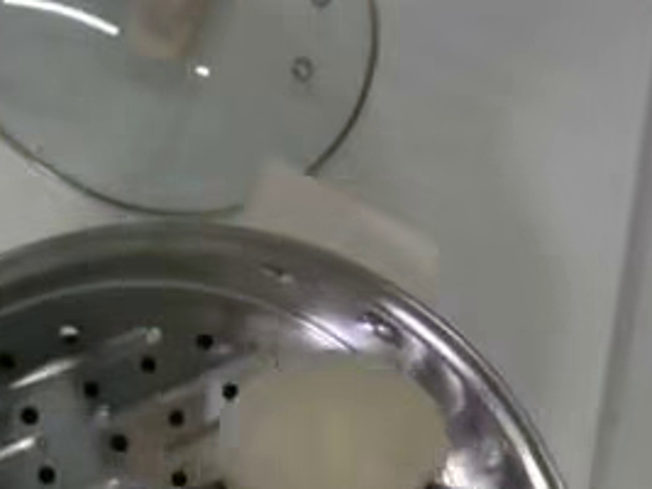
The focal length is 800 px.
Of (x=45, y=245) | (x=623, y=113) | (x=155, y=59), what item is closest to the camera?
(x=45, y=245)

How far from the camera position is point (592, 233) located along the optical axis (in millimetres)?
596

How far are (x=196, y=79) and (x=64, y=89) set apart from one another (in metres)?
0.080

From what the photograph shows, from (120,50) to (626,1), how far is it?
1.324 feet

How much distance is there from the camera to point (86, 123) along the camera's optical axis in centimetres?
47.1

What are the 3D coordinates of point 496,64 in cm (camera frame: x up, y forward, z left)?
(12.8, 59.5, -12.2)

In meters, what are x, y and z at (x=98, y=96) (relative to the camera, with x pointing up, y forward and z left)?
(0.087, 0.477, 0.135)

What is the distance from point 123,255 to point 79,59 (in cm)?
26.3

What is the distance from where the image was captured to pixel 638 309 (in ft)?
1.924

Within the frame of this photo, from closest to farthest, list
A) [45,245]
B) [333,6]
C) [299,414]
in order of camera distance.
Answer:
[299,414] < [45,245] < [333,6]

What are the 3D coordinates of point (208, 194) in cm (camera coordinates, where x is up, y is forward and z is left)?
(3.0, 48.7, 7.2)

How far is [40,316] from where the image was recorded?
25.7 centimetres

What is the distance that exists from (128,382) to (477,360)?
12.7 cm

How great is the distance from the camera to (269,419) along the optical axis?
212mm

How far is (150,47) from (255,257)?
0.241 meters

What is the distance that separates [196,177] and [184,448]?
0.226 m

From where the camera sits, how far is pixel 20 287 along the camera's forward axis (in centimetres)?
23.9

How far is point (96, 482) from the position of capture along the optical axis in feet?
0.939

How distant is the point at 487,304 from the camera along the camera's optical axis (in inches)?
21.63

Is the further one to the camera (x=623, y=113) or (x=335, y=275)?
(x=623, y=113)

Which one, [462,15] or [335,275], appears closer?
[335,275]

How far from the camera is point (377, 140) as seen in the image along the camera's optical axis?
21.39 inches

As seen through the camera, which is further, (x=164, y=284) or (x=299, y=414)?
(x=164, y=284)
